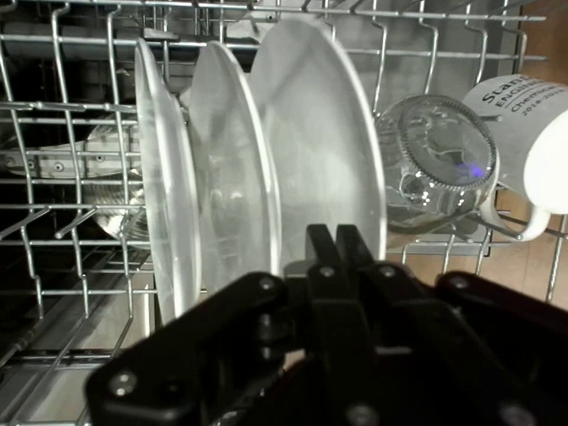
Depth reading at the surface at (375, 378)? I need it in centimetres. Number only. 7.8
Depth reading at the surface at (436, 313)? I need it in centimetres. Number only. 10.3
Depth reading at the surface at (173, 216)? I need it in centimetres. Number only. 18.7
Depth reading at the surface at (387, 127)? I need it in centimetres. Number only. 25.4
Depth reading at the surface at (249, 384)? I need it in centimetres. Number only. 11.5
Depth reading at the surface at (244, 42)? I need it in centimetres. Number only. 34.2
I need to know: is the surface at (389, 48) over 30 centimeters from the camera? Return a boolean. True
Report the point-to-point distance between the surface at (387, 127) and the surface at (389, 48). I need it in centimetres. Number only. 15.1
